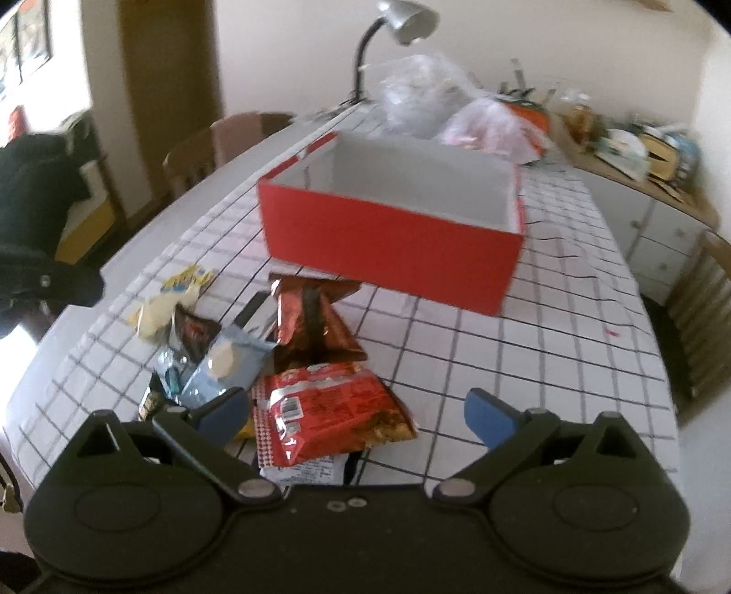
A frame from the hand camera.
Q1. The red box at [407, 215] or the red snack bag at [331, 409]: which is more compact in the real world?
A1. the red snack bag

Q2. can you tell me if the red snack bag at [331, 409] is down or up from the red box at [407, 215] in the picture?
A2. down

